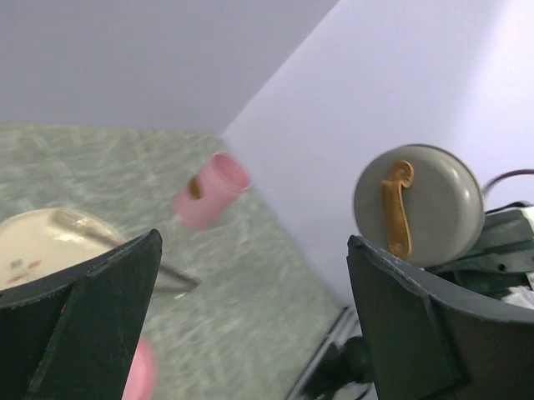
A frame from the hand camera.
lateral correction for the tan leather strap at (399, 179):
Right by 4.5 in.
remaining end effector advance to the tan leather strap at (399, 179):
4.2 in.
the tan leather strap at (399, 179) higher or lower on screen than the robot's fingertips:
Higher.
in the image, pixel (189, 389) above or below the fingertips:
Below.
